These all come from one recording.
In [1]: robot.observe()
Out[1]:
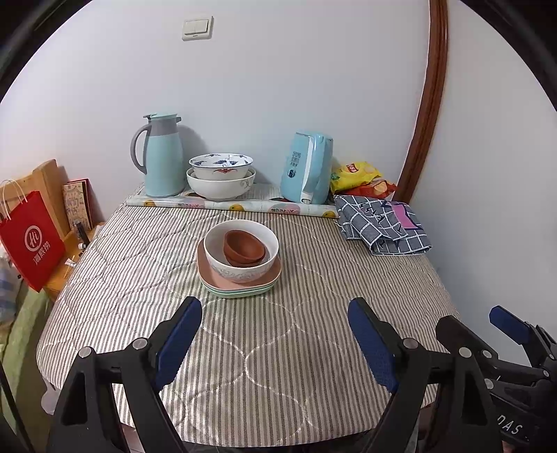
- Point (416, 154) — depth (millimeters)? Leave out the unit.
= 629
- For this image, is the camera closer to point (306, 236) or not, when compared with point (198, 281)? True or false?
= false
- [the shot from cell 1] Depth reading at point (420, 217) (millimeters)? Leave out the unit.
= 677
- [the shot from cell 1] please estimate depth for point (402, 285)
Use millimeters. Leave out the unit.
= 413
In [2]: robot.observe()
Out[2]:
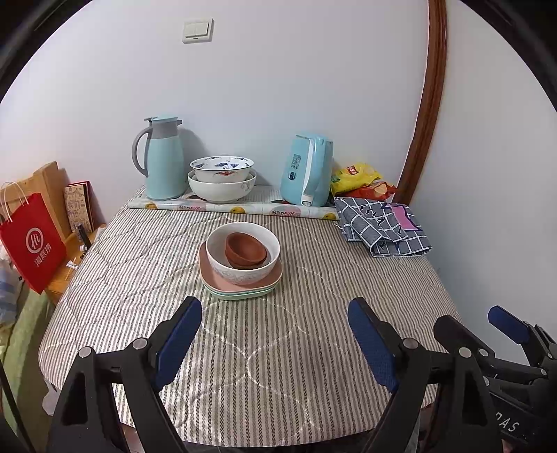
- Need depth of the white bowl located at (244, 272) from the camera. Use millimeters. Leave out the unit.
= 307
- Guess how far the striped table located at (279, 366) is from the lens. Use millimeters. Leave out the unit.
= 269
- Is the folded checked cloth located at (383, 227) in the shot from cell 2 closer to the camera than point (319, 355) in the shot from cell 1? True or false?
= false
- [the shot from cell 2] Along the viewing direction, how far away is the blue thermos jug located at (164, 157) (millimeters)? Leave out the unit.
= 494
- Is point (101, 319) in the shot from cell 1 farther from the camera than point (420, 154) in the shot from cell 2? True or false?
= false
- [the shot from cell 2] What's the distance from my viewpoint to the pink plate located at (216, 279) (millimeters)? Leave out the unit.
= 348
